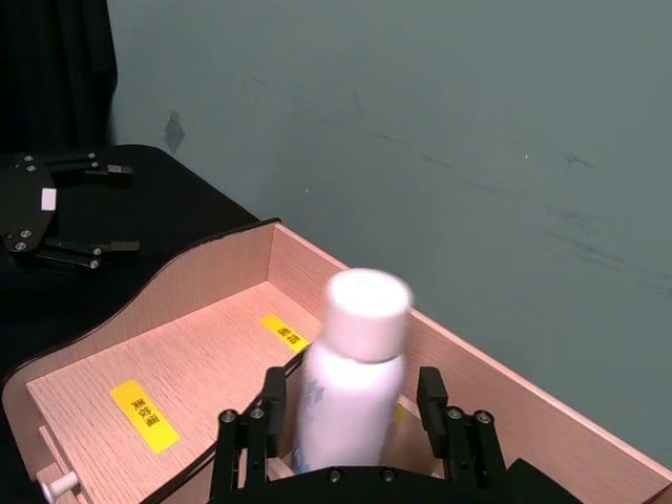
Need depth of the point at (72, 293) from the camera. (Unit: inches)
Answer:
About 15.8 inches from the camera.
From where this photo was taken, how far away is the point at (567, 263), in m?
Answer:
About 0.342 meters.
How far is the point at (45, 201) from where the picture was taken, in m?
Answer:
It's roughly 0.280 meters from the lens.
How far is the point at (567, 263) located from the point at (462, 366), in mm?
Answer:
Straight line: 169 millimeters.
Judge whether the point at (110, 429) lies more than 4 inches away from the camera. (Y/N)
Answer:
Y
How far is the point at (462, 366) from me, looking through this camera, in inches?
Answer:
Depth: 9.4 inches.
